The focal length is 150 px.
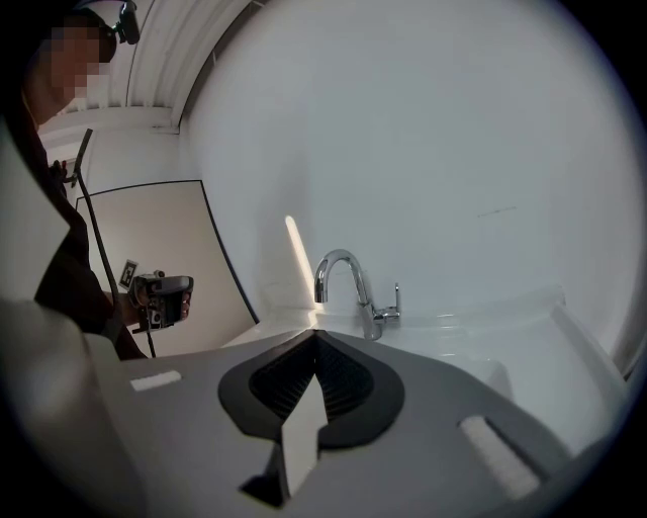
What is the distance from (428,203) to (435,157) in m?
0.106

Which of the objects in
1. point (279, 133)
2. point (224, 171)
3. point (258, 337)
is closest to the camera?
point (279, 133)

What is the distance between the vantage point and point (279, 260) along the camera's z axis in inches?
24.03

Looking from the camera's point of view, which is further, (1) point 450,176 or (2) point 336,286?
(2) point 336,286

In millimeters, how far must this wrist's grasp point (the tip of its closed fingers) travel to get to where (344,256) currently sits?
223

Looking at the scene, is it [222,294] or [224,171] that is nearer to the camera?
[224,171]

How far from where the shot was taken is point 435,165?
0.258 meters

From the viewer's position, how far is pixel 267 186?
1.791 ft

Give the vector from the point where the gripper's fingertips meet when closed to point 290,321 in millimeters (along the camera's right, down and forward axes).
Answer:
(-121, 223, 508)

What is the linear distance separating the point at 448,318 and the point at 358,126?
1.796 ft

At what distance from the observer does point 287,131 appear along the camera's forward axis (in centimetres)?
43.0

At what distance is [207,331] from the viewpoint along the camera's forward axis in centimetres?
66.2

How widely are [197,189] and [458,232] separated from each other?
4.558 ft

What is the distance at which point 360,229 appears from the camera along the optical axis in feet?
1.302

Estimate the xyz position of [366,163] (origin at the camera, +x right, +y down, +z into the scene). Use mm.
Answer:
(114, -231, 340)

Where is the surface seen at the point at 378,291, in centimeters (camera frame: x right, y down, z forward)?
(16.2, 10.1, 40.9)

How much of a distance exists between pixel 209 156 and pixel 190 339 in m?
1.107

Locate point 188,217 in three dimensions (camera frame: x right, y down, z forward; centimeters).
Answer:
(-84.1, -24.9, 77.9)

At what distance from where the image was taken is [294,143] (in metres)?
0.430

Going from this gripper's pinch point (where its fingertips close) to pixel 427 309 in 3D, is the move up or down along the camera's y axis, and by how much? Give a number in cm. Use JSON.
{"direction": "down", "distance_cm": 8.7}

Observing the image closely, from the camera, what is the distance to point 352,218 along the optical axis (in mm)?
401

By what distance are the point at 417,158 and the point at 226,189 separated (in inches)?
33.92

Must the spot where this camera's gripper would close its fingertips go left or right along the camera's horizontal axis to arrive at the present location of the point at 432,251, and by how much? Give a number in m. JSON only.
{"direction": "right", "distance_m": 0.267}

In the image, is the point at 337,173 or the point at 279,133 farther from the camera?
the point at 279,133

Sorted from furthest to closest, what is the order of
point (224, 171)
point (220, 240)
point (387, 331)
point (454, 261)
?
point (220, 240) → point (224, 171) → point (387, 331) → point (454, 261)

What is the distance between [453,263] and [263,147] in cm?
72.6

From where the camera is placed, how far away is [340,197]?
0.404 m
